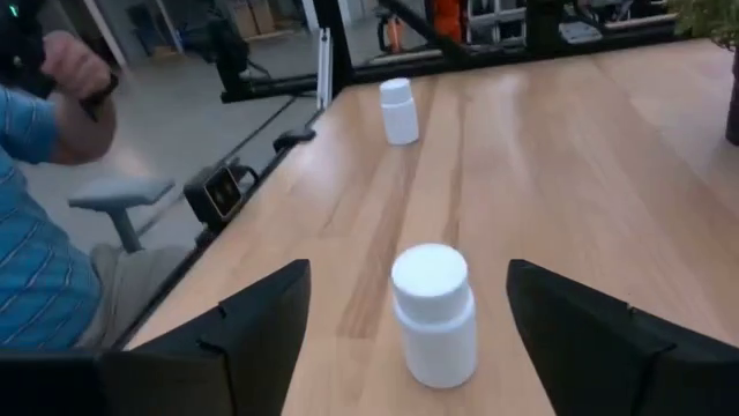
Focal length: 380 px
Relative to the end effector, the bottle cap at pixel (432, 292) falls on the right.
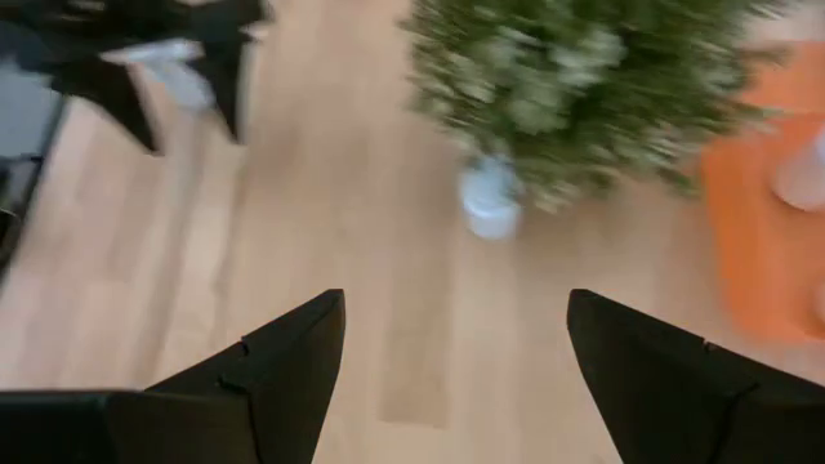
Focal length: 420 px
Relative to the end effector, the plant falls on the right.
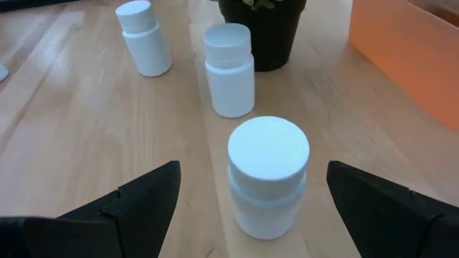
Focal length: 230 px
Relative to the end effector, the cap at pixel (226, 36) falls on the left.
